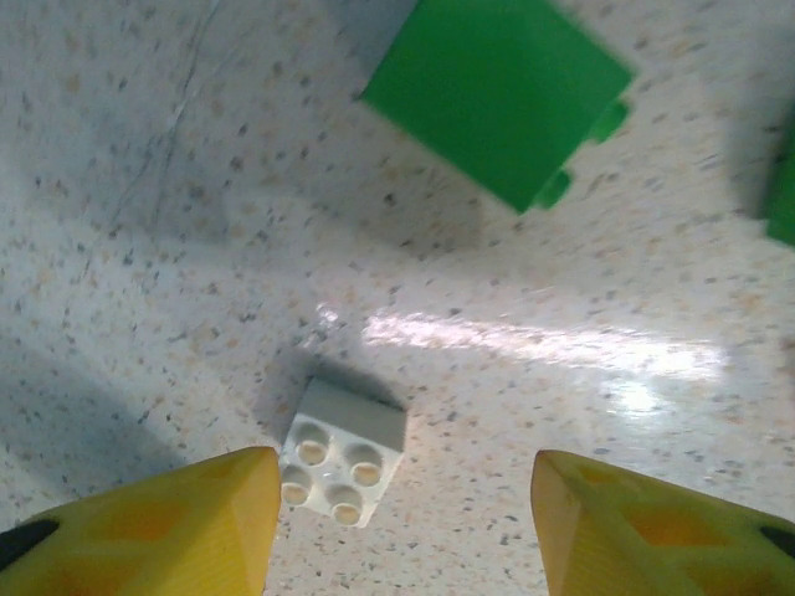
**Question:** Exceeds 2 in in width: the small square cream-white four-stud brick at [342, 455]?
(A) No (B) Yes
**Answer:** (A) No

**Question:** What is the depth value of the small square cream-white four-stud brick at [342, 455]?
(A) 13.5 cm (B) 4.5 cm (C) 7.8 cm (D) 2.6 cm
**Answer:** (A) 13.5 cm

